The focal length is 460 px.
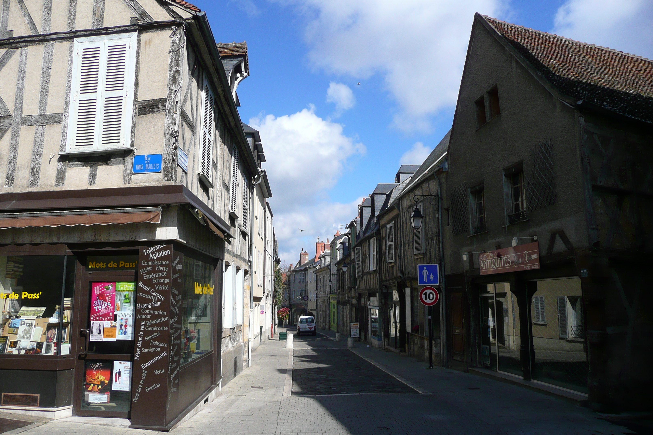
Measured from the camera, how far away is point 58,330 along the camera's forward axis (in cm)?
701

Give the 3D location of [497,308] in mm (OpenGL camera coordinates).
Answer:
(4391, -2338, -11906)

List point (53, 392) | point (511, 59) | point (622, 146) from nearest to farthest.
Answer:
point (53, 392), point (622, 146), point (511, 59)

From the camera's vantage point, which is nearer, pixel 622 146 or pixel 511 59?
pixel 622 146

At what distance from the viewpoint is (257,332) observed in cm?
2350

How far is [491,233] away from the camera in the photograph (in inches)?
461

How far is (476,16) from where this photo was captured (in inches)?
505

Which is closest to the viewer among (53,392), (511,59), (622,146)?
(53,392)

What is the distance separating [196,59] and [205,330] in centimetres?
513

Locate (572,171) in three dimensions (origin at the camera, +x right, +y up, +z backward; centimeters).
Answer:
(459, 86, -866)

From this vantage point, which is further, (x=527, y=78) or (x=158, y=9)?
(x=527, y=78)

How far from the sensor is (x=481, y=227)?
1241 centimetres

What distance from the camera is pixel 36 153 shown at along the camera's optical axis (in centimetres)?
736

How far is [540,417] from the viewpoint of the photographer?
7656 mm

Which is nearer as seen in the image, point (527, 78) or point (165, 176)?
point (165, 176)

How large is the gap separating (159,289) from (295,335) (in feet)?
118

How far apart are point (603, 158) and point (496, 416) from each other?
16.6ft

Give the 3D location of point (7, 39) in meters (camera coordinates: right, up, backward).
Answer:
(-5.32, 2.96, -7.72)

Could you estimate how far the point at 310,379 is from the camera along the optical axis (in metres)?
12.7

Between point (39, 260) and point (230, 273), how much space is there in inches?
204

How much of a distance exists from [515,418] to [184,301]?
5762mm

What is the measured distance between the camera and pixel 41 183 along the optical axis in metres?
7.25

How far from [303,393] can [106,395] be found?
181 inches
